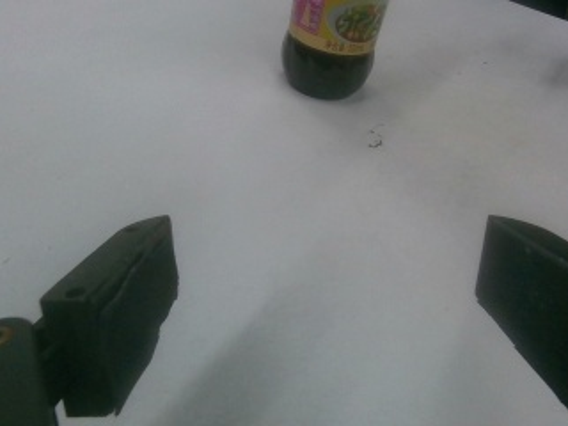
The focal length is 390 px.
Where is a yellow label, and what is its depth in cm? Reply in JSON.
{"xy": [334, 25], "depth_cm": 23.3}
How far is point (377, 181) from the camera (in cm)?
22.4
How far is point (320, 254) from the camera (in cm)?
18.2
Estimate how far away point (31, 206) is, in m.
0.175
